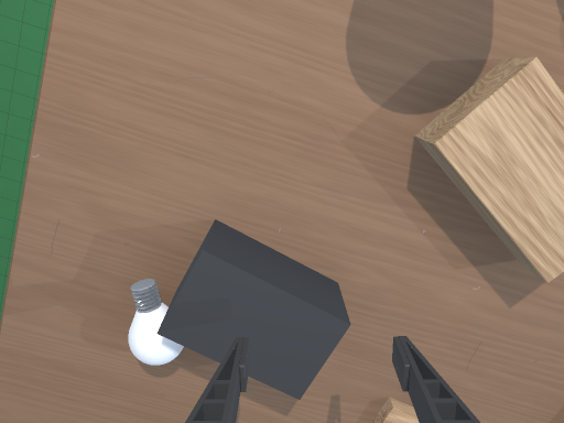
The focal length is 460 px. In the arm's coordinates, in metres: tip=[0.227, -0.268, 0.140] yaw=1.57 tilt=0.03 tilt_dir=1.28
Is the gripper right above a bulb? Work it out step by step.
Bulb: at (149, 325)
Where the gripper would land: (304, 253)
Gap right in the image: about -0.085 m
Gap up in the image: about -0.028 m
Image right, in the arm's axes = (cos(yaw), sin(yaw)) = (cos(1.57), sin(1.57)) = (0.001, 1.000)
Image up, in the arm's axes = (-sin(yaw), cos(yaw)) = (-1.000, 0.001)
Move = gap right * image right + gap up * image up = -0.085 * (0.001, 1.000) + (-0.028) * (-1.000, 0.001) = (0.028, -0.085) m
Target = tip + move = (0.227, -0.268) + (0.028, -0.085) = (0.255, -0.353) m
Distance to move = sqrt(0.028^2 + (-0.085)^2) = 0.089 m
Lined up (within 0.02 m)? 0.089 >= 0.02, so no
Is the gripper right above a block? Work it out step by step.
Block: at (257, 308)
Where the gripper would land: (304, 253)
Gap right in the image: about -0.026 m
Gap up in the image: about -0.009 m
Image right, in the arm's axes = (cos(yaw), sin(yaw)) = (cos(1.57), sin(1.57)) = (0.001, 1.000)
Image up, in the arm's axes = (-sin(yaw), cos(yaw)) = (-1.000, 0.001)
Move = gap right * image right + gap up * image up = -0.026 * (0.001, 1.000) + (-0.009) * (-1.000, 0.001) = (0.009, -0.026) m
Target = tip + move = (0.227, -0.268) + (0.009, -0.026) = (0.236, -0.294) m
Distance to move = sqrt(0.009^2 + (-0.026)^2) = 0.028 m
Lined up (within 0.02 m)? 0.028 >= 0.02, so no
